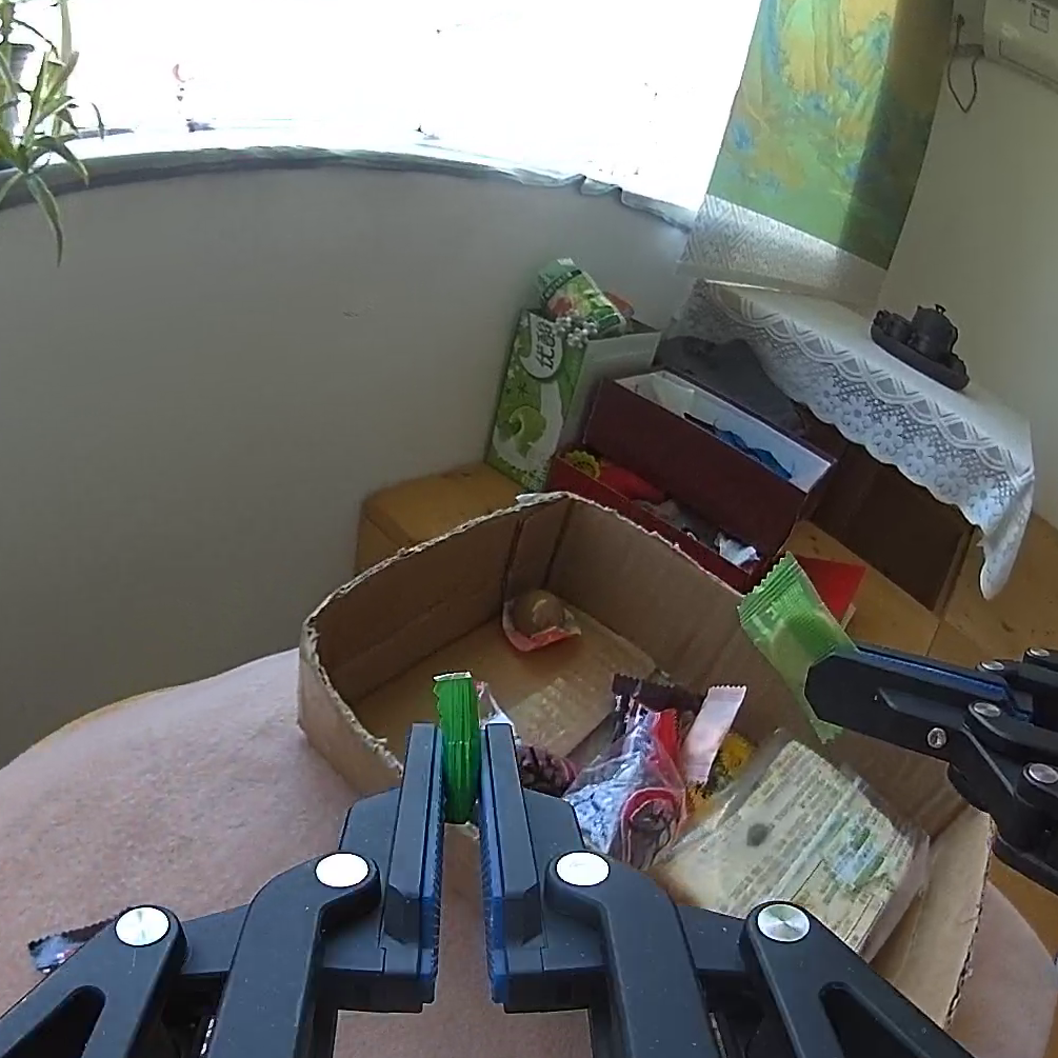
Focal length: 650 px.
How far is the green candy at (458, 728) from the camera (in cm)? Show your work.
Real size ≈ 2.7 cm
Endpoints: (453, 673), (468, 822)
Size in pixels = sqrt((468 - 453)^2 + (822 - 673)^2) = 150 px
Distance from the camera = focal length * real size / size in pixels = 650 * 2.7 / 150 = 11.7 cm
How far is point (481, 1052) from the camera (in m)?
0.168
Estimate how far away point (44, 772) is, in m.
0.213
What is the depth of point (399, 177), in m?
0.583
